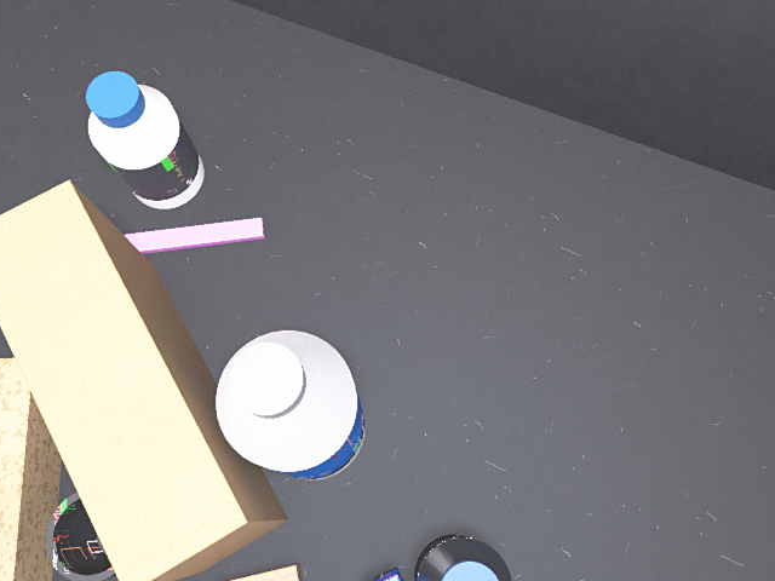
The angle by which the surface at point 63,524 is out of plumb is 2 degrees.
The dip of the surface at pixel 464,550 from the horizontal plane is 59 degrees.
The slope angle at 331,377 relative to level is 61 degrees.
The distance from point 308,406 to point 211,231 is 22.8 cm.
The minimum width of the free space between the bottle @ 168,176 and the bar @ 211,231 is 1.7 cm.
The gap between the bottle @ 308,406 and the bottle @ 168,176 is 14.8 cm.
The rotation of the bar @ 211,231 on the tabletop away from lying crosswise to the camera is 7 degrees.
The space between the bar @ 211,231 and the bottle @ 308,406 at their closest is 10.1 cm.
